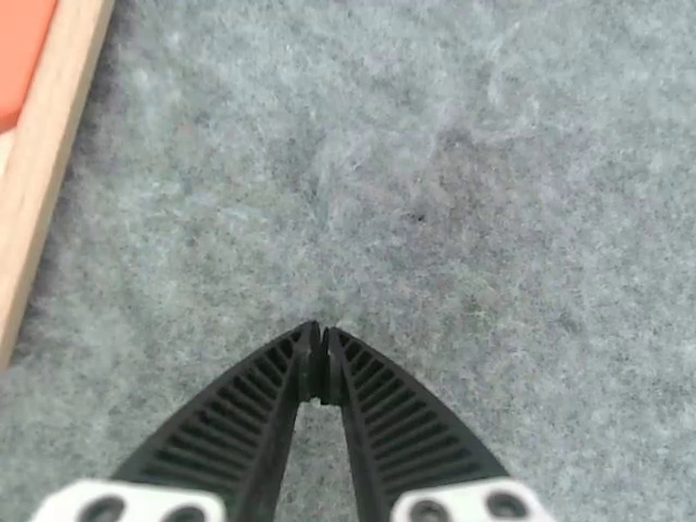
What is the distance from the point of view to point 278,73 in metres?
0.148

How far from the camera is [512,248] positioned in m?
0.163

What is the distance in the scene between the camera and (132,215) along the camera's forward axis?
13.2 centimetres

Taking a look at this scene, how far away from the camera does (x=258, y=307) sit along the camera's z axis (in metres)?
0.139

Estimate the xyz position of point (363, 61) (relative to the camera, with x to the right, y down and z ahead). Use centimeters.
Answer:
(0.2, -6.3, 15.6)

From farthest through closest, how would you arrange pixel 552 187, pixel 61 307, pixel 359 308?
pixel 552 187 > pixel 359 308 > pixel 61 307

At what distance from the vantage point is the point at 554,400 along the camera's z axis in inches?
6.33

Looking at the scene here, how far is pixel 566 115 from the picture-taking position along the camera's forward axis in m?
0.174

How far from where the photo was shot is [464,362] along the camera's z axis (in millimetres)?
154

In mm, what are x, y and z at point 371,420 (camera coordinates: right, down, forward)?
(3, 31, 96)

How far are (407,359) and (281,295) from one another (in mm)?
43

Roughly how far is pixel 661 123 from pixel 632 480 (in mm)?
129

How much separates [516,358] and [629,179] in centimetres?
7.9

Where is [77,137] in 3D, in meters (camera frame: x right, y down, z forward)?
(-0.075, -0.033, 0.131)

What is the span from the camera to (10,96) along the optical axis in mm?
117

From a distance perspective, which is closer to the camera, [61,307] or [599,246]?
[61,307]

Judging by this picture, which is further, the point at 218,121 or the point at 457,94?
the point at 457,94

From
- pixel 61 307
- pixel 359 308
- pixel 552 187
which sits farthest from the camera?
pixel 552 187

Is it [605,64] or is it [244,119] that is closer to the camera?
[244,119]

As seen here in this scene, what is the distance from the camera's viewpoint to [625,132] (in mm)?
180

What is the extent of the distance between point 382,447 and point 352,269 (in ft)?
0.221

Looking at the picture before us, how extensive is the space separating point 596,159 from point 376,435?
5.35 inches
